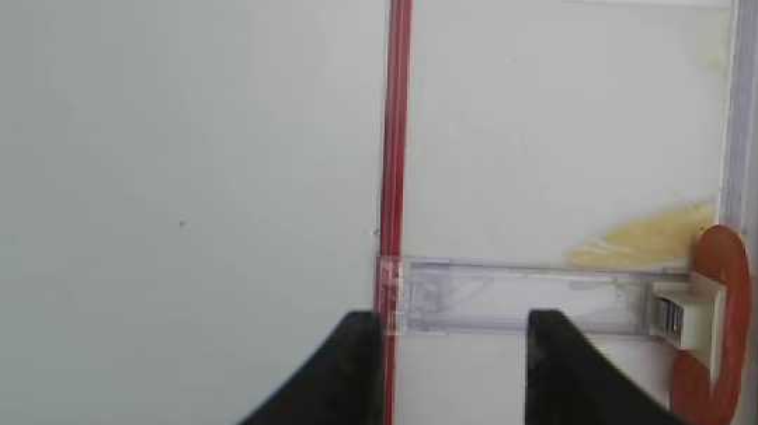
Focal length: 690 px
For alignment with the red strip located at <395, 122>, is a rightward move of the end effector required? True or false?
False
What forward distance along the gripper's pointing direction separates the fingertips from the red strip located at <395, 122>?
8.5 inches from the fingertips.
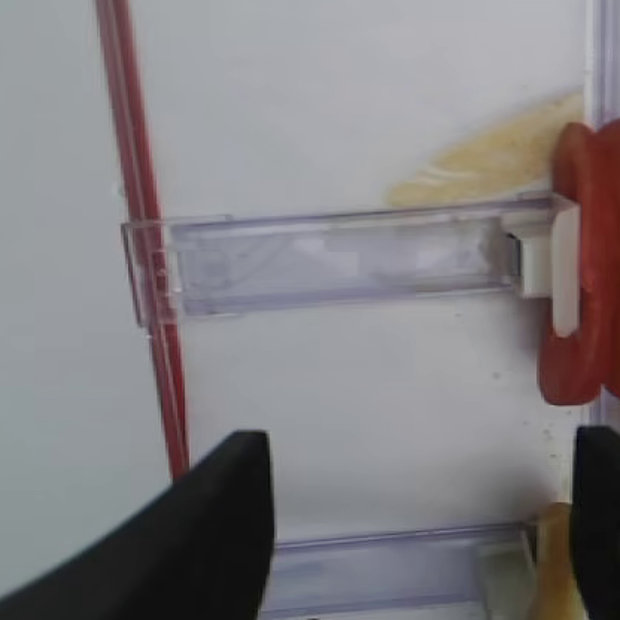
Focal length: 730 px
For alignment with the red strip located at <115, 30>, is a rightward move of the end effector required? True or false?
False
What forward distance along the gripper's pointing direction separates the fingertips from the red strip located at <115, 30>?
6.4 inches from the fingertips.
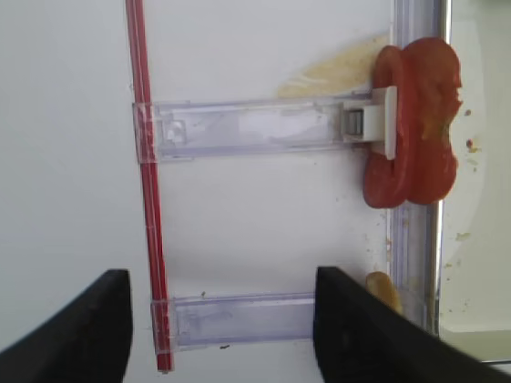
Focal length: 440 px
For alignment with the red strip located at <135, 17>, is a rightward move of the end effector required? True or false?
False
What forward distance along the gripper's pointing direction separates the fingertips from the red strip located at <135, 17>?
7.8 inches from the fingertips.
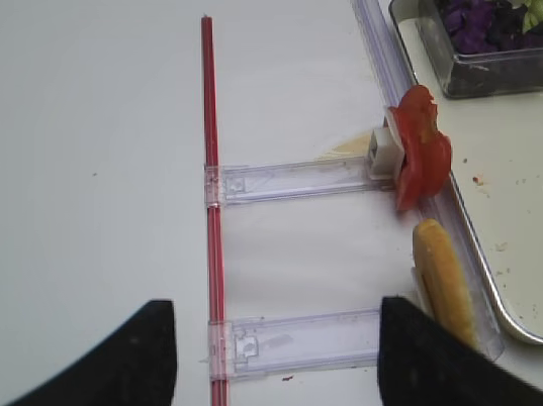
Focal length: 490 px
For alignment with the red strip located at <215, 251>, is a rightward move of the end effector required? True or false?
False
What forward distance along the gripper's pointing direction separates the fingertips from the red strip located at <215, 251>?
9.3 inches from the fingertips.
